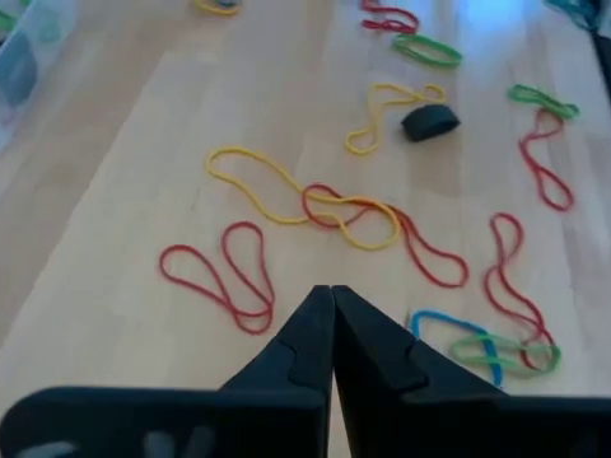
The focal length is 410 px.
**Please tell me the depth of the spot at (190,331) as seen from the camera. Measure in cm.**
24.7 centimetres

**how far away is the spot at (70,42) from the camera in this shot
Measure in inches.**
13.3 inches

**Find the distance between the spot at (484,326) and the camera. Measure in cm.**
29.9 centimetres

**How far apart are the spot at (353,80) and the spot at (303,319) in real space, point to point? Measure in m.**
0.355 metres

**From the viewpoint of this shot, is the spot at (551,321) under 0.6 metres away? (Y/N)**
Y

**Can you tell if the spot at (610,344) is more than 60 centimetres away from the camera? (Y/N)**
N

